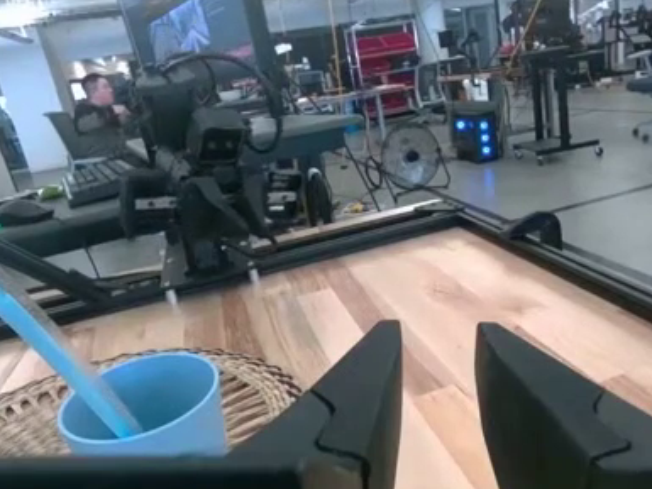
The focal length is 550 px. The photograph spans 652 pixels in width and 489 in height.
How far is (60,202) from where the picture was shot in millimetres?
1216

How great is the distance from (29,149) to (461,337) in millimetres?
5551

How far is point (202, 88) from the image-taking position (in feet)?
1.941

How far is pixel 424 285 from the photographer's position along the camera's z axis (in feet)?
2.047

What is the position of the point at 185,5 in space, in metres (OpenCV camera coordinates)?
(-0.288, -0.497, 1.175)

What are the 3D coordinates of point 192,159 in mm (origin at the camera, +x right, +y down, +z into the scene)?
(-133, -86, 572)

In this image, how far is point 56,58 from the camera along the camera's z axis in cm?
507.7

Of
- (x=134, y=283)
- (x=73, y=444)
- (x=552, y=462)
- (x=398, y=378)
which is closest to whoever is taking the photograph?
(x=552, y=462)

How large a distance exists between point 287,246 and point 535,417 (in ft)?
2.456

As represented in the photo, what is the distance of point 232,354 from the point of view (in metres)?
0.538

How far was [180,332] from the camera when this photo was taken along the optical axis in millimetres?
626

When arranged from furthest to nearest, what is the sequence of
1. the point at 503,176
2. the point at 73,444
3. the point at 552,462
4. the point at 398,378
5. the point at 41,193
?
the point at 503,176, the point at 41,193, the point at 73,444, the point at 398,378, the point at 552,462

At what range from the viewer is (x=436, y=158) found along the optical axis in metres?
4.862

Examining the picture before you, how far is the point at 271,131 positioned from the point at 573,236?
3.048m

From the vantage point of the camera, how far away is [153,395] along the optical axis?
33.0 cm

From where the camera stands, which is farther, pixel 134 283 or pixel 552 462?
pixel 134 283

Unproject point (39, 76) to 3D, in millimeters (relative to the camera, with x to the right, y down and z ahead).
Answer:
(-2515, -1486, 5132)

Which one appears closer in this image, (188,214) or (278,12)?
(188,214)

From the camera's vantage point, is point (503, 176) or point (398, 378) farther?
point (503, 176)

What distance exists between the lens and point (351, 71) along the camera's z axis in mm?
5237

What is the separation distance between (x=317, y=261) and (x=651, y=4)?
6.302 metres

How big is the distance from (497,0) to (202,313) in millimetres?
5505

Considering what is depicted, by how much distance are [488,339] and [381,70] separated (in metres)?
5.471
